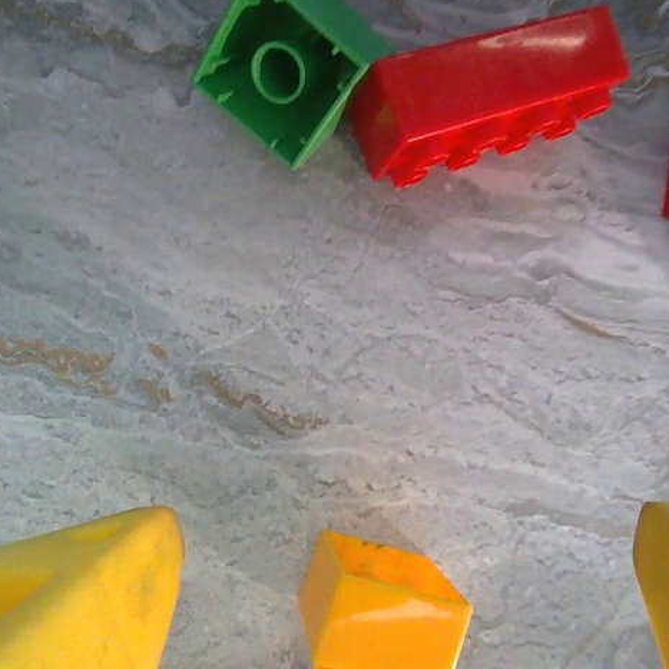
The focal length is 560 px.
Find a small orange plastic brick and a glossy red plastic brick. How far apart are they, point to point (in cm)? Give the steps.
Small orange plastic brick: pixel (384, 606), depth ≈ 11.8 cm
Glossy red plastic brick: pixel (492, 86), depth ≈ 12.9 cm
Gap in the image plane ≈ 11.7 cm
Depth gap = 12.9 - 11.8 = 1.1 cm
Distance = √(gap in the image plane² + depth gap²) = √(11.7² + 1.1²) = 11.8 cm
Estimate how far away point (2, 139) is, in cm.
13.0
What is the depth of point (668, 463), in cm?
17.6
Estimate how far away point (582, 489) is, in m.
0.167
